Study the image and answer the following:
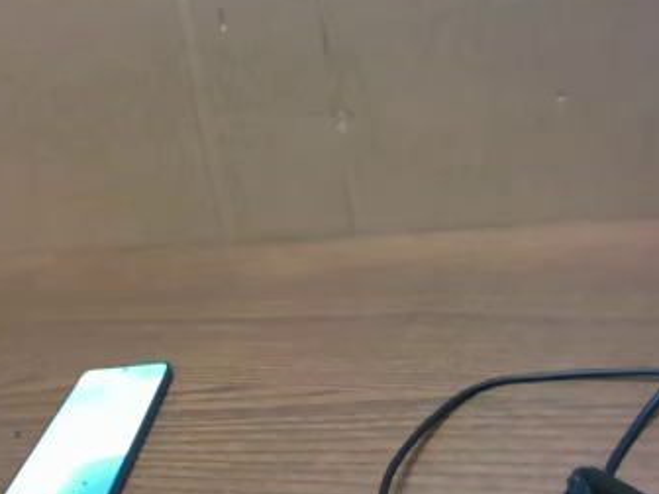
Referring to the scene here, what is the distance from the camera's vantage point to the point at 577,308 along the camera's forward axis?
0.473 m

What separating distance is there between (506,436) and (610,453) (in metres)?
0.051

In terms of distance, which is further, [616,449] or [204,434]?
[204,434]

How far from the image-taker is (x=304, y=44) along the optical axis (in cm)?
59.9

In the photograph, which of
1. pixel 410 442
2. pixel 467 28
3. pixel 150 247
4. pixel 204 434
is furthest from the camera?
pixel 150 247

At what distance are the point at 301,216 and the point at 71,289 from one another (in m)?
0.257

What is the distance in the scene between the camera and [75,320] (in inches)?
22.97

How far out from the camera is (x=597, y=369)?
1.324 feet

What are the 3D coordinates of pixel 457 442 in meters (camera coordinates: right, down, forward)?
(0.071, 0.110, 0.366)

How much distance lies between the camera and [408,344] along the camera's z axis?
465mm

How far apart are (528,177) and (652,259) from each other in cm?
12.7

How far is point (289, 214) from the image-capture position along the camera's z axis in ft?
2.210

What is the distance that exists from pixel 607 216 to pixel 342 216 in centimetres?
24.1

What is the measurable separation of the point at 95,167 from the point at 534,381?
1.732 feet

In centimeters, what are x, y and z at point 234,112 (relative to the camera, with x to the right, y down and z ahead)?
(-9.8, -13.6, 64.2)

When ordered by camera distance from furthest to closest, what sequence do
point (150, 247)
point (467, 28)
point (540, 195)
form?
point (150, 247), point (540, 195), point (467, 28)

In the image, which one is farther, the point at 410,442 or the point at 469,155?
the point at 469,155

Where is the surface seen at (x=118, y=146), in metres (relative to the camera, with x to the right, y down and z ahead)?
(-0.235, -0.113, 0.691)

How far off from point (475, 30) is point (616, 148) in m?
0.156

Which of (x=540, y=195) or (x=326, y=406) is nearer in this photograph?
(x=326, y=406)

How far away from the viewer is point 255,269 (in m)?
0.621

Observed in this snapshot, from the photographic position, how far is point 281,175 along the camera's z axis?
25.89 inches

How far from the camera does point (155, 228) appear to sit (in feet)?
2.371
